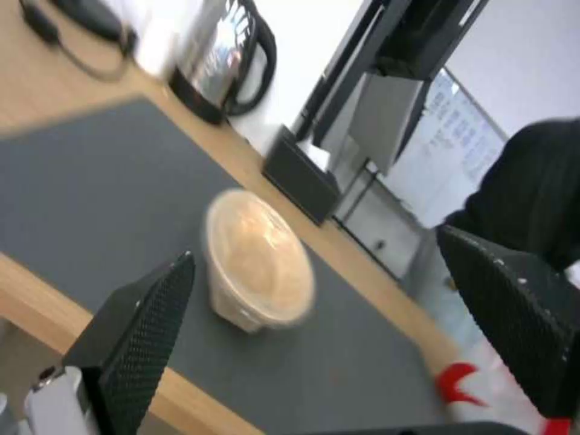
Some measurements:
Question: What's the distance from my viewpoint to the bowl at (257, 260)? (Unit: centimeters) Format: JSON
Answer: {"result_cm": 40.5}

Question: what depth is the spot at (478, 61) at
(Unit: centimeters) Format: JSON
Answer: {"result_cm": 223.2}

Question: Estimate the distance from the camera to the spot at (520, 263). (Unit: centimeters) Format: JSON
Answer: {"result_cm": 8.6}

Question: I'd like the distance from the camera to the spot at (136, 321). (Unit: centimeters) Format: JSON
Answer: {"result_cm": 7.9}

